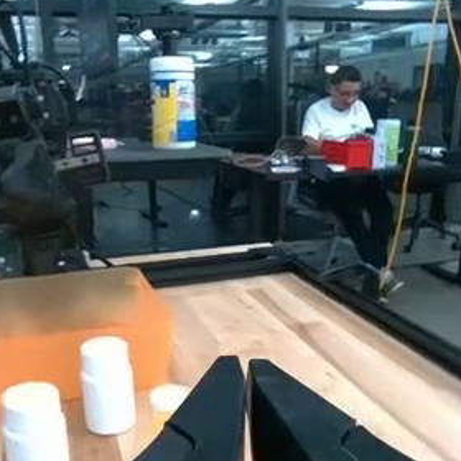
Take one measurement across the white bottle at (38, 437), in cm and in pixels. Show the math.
Physical size ~ 3.9 cm
Opposite edges: (5, 441), (66, 434)
Size in pixels = sqrt((66 - 5)**2 + (441 - 434)**2) = 61 px
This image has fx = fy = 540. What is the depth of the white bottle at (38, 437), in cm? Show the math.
Depth = focal length * physical size / size in pixels = 540 * 3.9 / 61 = 34.5 cm
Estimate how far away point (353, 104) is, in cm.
333.6
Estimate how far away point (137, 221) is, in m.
3.527
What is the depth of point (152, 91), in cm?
127.3
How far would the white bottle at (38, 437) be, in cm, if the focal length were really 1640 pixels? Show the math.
Depth = focal length * physical size / size in pixels = 1640 * 3.9 / 61 = 104.9 cm
